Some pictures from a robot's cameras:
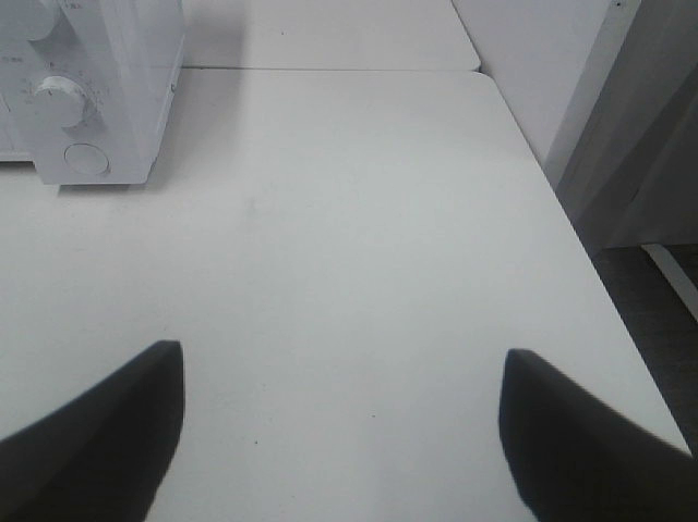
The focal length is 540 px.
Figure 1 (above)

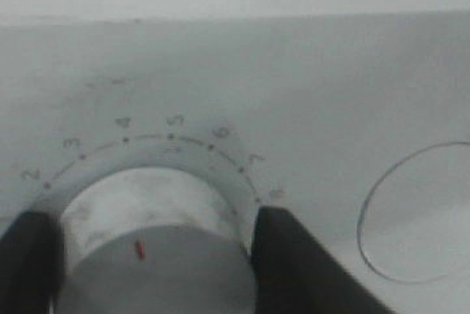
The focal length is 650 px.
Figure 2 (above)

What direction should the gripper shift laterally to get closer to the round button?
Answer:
Right.
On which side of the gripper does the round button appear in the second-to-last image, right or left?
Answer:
Left.
